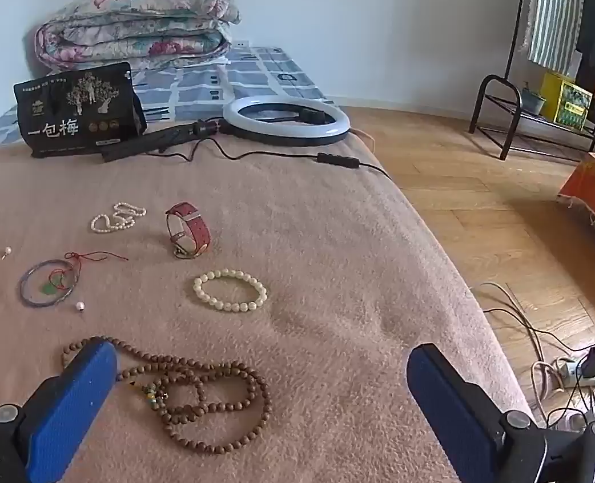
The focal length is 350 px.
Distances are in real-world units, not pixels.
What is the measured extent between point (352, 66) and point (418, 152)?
60.7 cm

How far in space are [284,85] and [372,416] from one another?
3.098ft

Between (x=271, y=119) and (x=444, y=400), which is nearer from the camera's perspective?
(x=444, y=400)

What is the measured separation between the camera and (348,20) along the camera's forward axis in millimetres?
1498

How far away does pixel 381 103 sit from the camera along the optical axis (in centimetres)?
182.9

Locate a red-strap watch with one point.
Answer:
(189, 229)

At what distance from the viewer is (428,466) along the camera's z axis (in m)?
0.22

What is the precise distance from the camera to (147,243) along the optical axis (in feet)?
1.23

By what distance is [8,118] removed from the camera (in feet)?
2.38

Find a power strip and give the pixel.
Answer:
(581, 370)

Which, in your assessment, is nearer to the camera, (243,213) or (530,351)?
(243,213)

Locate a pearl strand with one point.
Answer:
(117, 217)

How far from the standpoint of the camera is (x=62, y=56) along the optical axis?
2.969 feet

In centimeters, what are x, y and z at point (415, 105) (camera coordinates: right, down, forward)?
(70.2, -78.2, 186.3)

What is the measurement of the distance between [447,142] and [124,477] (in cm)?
179.1

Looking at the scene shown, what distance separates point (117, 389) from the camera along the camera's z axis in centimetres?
23.8

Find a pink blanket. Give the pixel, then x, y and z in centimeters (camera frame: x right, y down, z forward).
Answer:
[313, 441], at (1.5, 14.9, 23.3)

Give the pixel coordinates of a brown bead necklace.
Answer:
[198,390]

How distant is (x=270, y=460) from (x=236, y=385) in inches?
2.68

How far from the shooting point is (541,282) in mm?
880

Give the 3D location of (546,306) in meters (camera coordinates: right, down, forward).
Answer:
(0.714, 0.182, 0.807)

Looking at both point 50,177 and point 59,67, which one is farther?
point 59,67

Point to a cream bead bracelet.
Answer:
[230, 291]
